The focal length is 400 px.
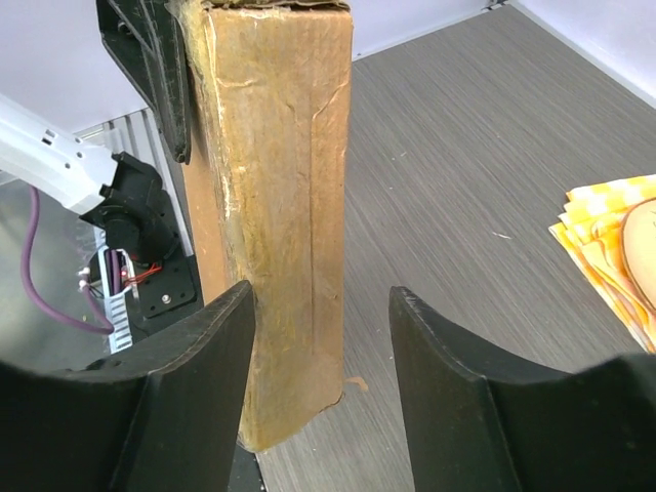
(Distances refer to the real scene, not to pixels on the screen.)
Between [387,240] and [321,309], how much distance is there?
1.182 feet

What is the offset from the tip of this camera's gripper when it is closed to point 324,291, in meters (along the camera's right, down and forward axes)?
(0.001, 0.002, 0.023)

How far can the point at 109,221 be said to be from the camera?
434 mm

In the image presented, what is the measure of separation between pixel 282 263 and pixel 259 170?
0.04 metres

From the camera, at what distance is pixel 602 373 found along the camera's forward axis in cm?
3.9

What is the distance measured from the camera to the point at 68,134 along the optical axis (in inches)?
15.64

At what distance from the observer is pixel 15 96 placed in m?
0.62

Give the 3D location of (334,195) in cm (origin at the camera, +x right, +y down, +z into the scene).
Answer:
(0.2, -2.0, 15.7)

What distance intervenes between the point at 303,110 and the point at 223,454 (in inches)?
4.23

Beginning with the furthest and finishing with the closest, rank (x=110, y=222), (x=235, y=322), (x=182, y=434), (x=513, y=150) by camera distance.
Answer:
(x=513, y=150) → (x=110, y=222) → (x=235, y=322) → (x=182, y=434)

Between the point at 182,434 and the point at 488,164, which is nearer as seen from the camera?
the point at 182,434

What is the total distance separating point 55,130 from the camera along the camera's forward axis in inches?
15.12

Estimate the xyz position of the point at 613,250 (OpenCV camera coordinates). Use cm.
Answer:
(32.7, 0.6, 45.8)

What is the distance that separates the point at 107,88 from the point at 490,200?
63.5 cm

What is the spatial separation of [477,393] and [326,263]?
0.11 meters

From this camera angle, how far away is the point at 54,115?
666 mm

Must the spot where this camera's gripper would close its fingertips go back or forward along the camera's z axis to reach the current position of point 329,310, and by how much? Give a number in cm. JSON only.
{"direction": "forward", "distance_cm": 2.9}

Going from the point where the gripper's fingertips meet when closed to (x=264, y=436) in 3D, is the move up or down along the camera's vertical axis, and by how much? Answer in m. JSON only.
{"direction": "down", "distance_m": 0.069}

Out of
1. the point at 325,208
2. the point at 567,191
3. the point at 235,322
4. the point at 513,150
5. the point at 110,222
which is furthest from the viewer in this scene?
the point at 513,150

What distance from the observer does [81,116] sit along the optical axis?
0.69 meters

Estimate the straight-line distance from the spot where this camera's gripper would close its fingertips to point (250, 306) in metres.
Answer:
0.03

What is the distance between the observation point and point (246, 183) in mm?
138

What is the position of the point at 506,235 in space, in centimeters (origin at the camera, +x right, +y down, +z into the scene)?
(22.6, -1.3, 50.9)

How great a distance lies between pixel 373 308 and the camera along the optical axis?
47.9 centimetres

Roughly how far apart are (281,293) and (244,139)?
0.06 meters

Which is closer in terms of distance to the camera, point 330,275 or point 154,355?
point 154,355

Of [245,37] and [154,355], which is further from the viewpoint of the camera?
[245,37]
